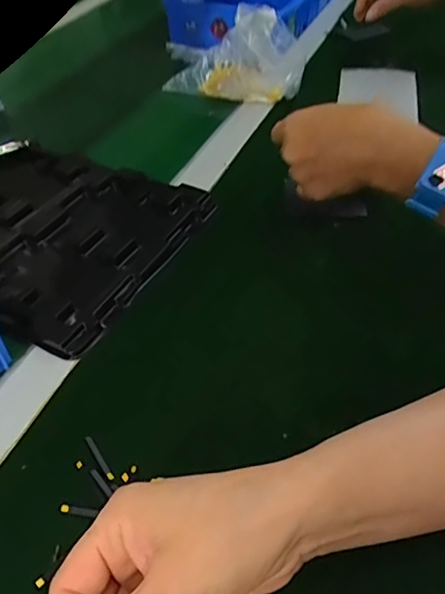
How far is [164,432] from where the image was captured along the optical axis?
0.32 metres

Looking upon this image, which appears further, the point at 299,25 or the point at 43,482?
the point at 299,25

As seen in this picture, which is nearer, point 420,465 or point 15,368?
point 420,465

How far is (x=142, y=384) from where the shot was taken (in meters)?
0.35

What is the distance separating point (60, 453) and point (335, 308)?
0.741ft

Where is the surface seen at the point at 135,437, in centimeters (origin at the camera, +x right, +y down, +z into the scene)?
(-5.6, 9.0, 32.1)

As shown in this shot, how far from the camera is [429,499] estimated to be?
231mm

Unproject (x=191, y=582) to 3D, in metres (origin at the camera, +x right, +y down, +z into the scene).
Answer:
(-0.012, 0.107, 0.188)

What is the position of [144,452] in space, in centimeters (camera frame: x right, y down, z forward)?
(-4.9, 9.7, 31.2)

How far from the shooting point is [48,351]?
0.37 m

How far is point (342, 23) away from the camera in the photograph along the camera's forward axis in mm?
887

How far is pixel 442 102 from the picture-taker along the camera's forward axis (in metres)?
0.70

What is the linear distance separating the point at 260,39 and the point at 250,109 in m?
0.10

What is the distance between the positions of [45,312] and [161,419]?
13.2 centimetres

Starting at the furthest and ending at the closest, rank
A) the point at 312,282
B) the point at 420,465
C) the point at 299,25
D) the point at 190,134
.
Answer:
1. the point at 299,25
2. the point at 190,134
3. the point at 312,282
4. the point at 420,465

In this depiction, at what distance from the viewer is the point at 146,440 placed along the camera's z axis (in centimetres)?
31.8

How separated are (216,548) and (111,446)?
5.52 inches

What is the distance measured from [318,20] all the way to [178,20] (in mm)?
261

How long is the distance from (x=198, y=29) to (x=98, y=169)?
410 mm

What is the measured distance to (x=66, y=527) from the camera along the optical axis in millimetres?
284

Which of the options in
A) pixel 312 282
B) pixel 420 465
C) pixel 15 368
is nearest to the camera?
pixel 420 465

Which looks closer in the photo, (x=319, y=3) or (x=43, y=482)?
(x=43, y=482)

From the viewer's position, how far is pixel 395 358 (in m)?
0.36
